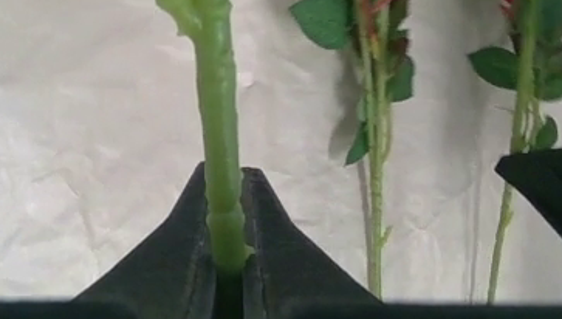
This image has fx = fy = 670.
What depth does the camera see pixel (61, 50) at? In inches, please. Tell me briefly.
=> Looking through the camera, pixel (61, 50) is about 11.4 inches away.
Which is farther away in this picture, pixel (359, 135) or pixel (110, 195)? Tell me briefly.
=> From the camera's viewpoint, the farther of pixel (359, 135) and pixel (110, 195) is pixel (359, 135).
Okay, pixel (290, 115) versus pixel (507, 11): which one's closer to the camera? Tell me briefly.
=> Of pixel (290, 115) and pixel (507, 11), the shallower in depth is pixel (290, 115).
am i right that pixel (350, 123) is further from camera than pixel (508, 219)
True or false?
=> False.
